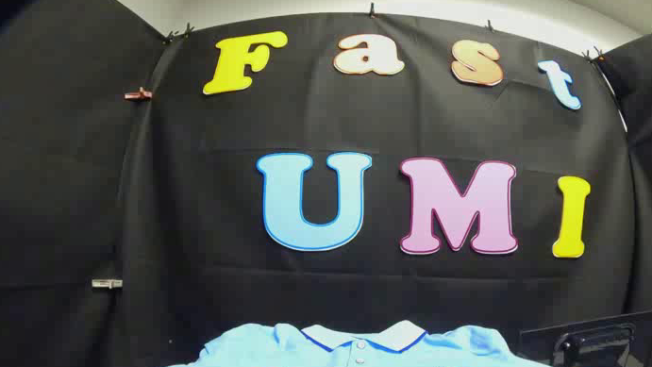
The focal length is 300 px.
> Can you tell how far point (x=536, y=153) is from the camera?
84 cm
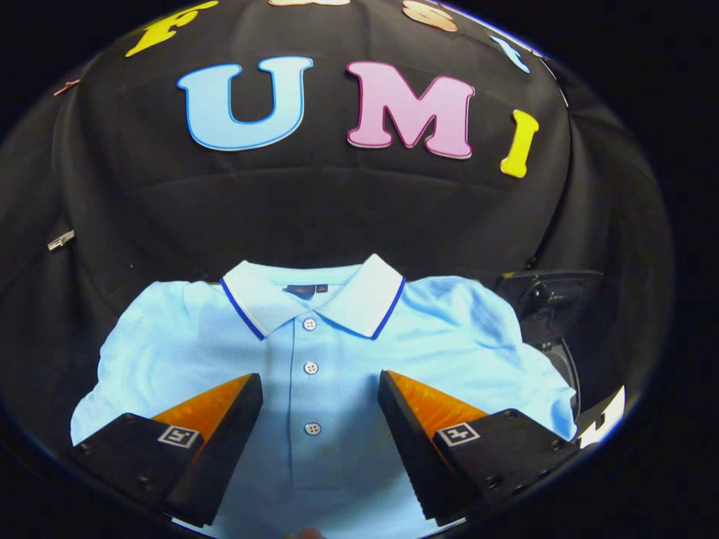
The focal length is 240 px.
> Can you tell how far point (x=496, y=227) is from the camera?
81 cm
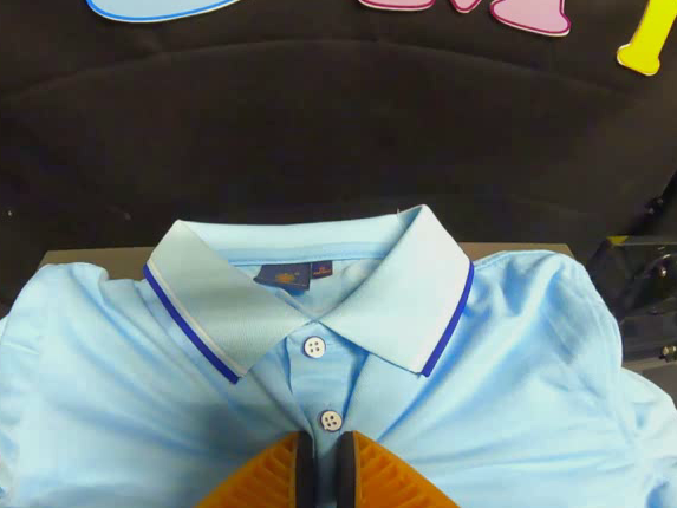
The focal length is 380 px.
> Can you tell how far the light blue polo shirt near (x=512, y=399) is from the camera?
15 cm
